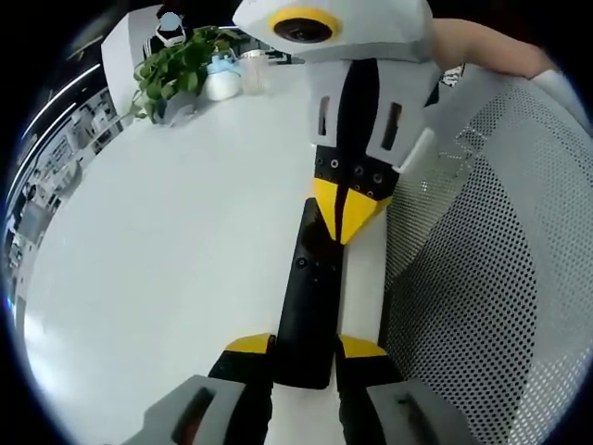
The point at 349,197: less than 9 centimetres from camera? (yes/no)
no
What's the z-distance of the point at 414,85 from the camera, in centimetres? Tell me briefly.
Measured from the camera, the point at 414,85 is 6.4 centimetres away.
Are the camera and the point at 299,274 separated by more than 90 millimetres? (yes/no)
yes
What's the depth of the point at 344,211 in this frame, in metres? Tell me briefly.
From the viewpoint of this photo, the point at 344,211 is 0.140 metres away.
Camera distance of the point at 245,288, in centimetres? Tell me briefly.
From the viewpoint of this photo, the point at 245,288 is 14.2 centimetres away.
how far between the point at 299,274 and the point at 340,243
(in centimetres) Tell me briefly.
Between the point at 299,274 and the point at 340,243, the distance is 4.3 centimetres.
